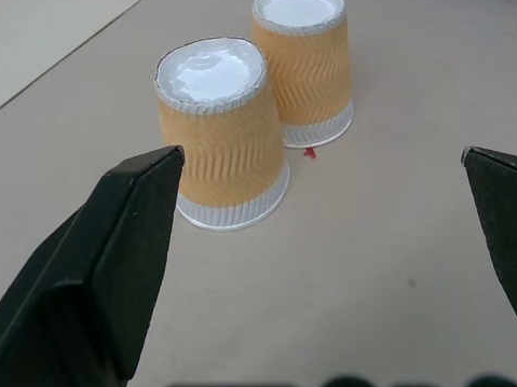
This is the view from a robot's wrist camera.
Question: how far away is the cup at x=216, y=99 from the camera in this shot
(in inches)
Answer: about 7.7 inches

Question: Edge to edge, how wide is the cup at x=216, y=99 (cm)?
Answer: about 5.6 centimetres

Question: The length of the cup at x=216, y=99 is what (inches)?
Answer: about 4.1 inches

